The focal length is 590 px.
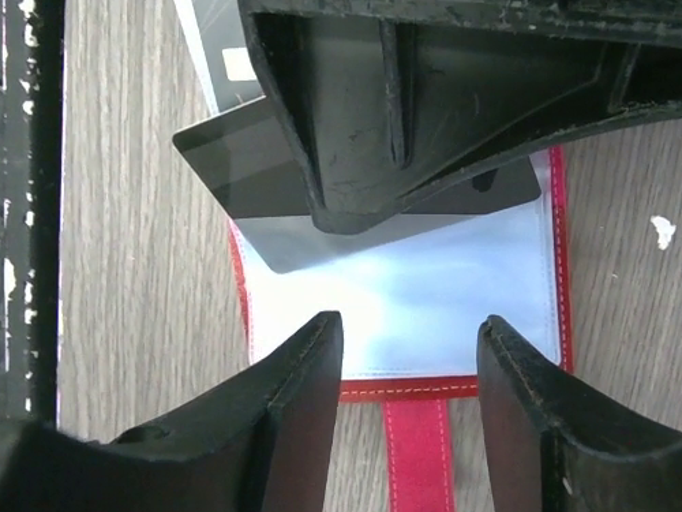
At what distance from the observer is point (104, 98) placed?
195mm

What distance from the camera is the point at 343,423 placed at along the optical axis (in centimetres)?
20.1

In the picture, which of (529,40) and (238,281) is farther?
(238,281)

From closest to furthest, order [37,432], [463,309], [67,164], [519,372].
[37,432] < [519,372] < [463,309] < [67,164]

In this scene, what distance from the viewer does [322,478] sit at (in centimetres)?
12.1

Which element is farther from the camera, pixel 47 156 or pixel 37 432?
pixel 47 156

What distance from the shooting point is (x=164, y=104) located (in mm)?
191

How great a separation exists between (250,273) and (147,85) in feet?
0.22

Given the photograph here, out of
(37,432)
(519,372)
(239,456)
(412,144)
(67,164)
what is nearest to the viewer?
(37,432)

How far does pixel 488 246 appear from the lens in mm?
175

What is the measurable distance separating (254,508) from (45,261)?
6.63 inches

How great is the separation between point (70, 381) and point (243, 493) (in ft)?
0.57

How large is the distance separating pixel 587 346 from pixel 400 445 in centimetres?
6.8

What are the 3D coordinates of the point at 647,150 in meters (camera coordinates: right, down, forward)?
(0.090, -0.031, 0.163)

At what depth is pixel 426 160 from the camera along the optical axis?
0.427ft

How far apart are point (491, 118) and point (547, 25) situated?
37 millimetres

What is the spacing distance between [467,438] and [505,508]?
9.6 centimetres

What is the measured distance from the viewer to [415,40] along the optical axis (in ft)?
0.35

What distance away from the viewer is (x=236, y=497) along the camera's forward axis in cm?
6.5

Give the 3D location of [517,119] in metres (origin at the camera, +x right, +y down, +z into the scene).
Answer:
(0.036, -0.027, 0.115)

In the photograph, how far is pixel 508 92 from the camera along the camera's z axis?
0.365 feet

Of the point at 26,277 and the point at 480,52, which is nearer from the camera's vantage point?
the point at 480,52

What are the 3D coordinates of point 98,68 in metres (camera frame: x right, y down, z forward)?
(-0.074, -0.058, 0.194)
